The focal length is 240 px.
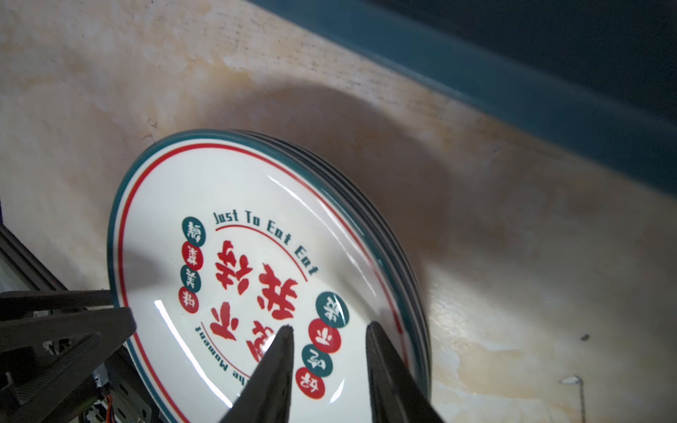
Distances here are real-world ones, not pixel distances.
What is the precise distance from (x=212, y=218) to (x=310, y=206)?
0.229ft

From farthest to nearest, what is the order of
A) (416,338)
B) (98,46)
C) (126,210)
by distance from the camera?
(98,46) > (126,210) > (416,338)

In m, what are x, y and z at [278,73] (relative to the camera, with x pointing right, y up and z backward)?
(-0.029, 0.067, -0.133)

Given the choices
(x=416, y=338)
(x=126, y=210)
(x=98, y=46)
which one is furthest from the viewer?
(x=98, y=46)

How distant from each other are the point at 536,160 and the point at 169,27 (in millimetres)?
221

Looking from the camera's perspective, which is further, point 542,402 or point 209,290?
point 209,290

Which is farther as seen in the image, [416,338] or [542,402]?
[542,402]

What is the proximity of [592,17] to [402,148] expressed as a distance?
7.3cm

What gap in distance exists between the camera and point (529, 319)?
4.24 inches

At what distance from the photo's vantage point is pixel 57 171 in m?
0.250

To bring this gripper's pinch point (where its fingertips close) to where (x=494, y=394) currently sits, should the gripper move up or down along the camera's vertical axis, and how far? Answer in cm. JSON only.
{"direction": "down", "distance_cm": 4.1}

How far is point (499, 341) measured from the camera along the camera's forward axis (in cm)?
11.4

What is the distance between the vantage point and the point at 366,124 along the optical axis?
120mm

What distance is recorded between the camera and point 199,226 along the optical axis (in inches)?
5.55

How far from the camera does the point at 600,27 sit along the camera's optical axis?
3.17 inches

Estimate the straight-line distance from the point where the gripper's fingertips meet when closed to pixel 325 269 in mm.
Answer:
27

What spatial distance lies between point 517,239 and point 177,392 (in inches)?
8.98

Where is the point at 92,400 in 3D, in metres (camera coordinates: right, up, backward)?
(-0.252, -0.200, -0.252)

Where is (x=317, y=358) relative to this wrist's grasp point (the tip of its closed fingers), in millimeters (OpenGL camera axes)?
(-6, -29, -33)

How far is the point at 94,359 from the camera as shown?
13.0cm

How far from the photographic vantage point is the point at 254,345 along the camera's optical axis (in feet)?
0.474

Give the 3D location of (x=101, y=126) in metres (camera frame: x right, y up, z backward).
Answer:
(-0.198, 0.061, -0.206)

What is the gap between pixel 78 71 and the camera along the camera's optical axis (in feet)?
0.670

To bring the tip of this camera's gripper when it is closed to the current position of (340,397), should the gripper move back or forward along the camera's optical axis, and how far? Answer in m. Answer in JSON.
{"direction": "forward", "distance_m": 0.031}

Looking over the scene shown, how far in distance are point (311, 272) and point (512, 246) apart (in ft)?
0.302

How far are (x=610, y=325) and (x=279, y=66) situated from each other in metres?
0.189

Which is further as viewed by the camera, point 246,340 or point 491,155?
point 246,340
